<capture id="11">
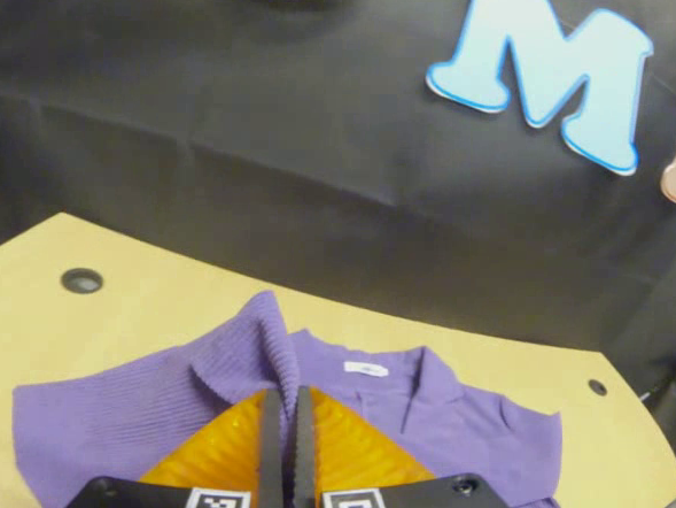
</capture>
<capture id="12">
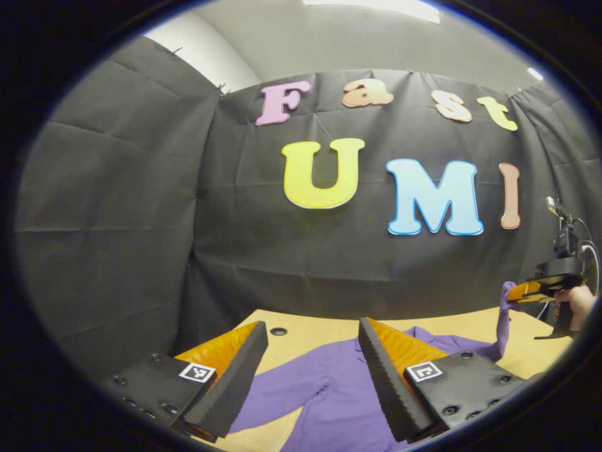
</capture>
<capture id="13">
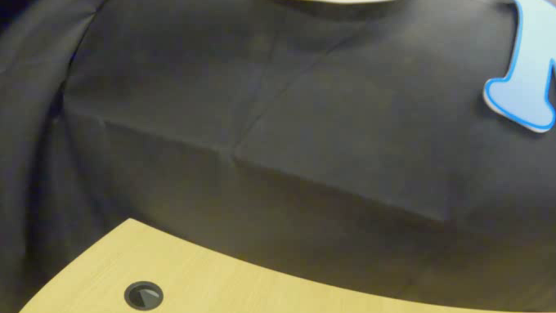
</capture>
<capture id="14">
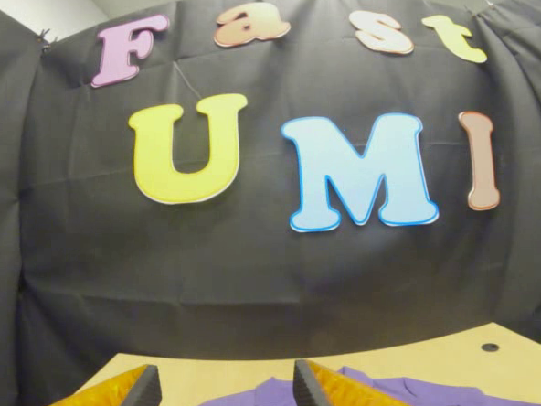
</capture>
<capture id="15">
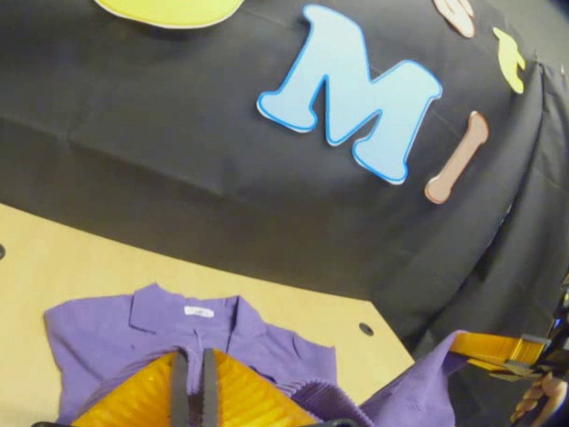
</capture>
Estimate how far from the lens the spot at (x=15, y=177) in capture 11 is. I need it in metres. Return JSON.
{"estimate_m": 0.487}
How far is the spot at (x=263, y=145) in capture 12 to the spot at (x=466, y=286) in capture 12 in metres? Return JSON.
{"estimate_m": 1.188}
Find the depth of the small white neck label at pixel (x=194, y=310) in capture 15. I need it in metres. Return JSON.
{"estimate_m": 0.459}
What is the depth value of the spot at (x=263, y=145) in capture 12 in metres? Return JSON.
{"estimate_m": 0.924}
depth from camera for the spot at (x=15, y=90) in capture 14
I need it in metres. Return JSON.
{"estimate_m": 0.788}
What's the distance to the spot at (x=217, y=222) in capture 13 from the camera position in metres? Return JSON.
{"estimate_m": 0.393}
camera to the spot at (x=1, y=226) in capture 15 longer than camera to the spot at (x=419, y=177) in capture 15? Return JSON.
{"estimate": false}
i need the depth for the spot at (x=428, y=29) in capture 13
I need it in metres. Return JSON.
{"estimate_m": 0.261}
